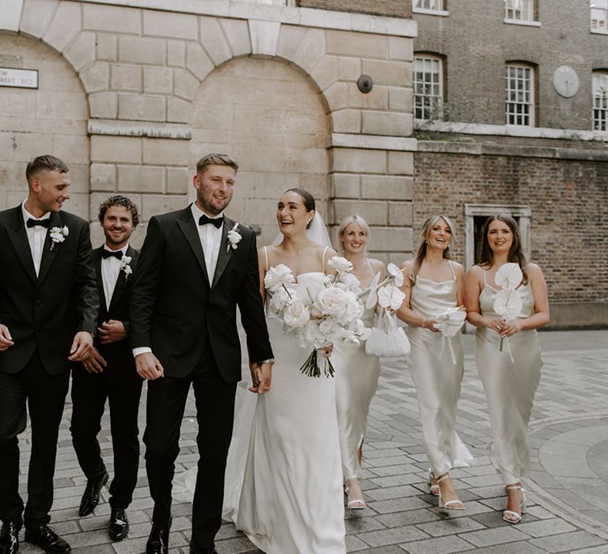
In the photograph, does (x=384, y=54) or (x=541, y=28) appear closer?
(x=384, y=54)

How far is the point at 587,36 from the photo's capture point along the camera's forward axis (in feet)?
79.2

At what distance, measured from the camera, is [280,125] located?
11.9 m

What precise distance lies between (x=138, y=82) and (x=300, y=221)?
774cm

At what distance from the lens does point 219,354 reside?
371 cm

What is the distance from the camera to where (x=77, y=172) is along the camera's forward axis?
424 inches

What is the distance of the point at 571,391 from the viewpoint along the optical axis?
9.08 m

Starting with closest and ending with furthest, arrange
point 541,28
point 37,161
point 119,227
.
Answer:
point 37,161, point 119,227, point 541,28

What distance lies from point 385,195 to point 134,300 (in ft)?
30.1

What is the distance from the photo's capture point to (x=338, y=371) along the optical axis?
16.4ft

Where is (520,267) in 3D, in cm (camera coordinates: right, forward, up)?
(159, 488, 7)

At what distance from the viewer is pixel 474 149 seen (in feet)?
49.2

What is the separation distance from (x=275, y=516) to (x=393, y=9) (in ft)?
35.1

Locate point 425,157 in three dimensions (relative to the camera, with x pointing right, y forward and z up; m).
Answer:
(2.67, 14.63, 2.64)

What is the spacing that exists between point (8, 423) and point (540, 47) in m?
23.8

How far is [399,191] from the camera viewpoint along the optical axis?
40.7 ft

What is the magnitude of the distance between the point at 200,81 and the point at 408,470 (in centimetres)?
795

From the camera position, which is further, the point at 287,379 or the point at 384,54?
the point at 384,54

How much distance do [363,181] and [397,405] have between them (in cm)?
527

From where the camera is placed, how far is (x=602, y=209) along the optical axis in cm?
1638

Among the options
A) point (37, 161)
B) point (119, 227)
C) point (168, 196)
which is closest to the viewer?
point (37, 161)

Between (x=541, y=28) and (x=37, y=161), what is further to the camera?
(x=541, y=28)

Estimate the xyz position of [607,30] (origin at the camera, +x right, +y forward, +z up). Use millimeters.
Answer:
(11228, 24625, 9120)
